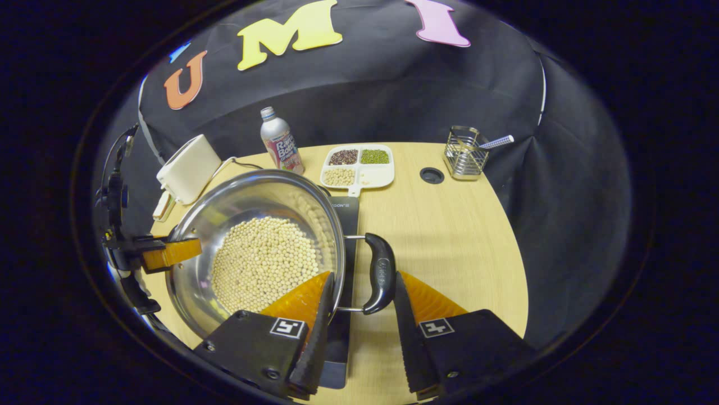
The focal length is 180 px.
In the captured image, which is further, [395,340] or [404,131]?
[404,131]

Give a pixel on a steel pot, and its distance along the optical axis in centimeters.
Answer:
(253, 194), 23.6 centimeters

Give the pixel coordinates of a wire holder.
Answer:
(465,152)

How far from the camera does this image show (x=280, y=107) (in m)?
0.49

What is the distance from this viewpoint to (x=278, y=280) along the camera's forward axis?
191 mm

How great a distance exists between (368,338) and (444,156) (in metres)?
0.44

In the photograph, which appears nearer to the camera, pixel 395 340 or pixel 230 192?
pixel 395 340

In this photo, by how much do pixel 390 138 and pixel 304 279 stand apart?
1.845ft

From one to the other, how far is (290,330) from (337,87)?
60.8 cm

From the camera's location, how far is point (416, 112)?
48.3cm

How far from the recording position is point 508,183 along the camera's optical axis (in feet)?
2.01

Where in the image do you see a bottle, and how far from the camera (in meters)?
(281, 143), 0.335 meters

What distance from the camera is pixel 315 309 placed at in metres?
0.09

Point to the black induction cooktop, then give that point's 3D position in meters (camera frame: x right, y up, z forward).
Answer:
[344,211], at (-0.024, -0.007, 0.277)

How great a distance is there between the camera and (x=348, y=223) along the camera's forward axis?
262mm

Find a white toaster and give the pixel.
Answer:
(188,169)

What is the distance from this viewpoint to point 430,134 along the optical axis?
0.54 meters

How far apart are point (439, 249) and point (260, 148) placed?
73.6 centimetres

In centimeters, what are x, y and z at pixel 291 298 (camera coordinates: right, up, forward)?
(-4.6, -7.0, 10.1)

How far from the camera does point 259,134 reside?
574 millimetres

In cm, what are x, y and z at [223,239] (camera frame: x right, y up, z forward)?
(-22.4, -6.0, 23.1)

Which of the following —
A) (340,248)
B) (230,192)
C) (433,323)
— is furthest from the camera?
(230,192)
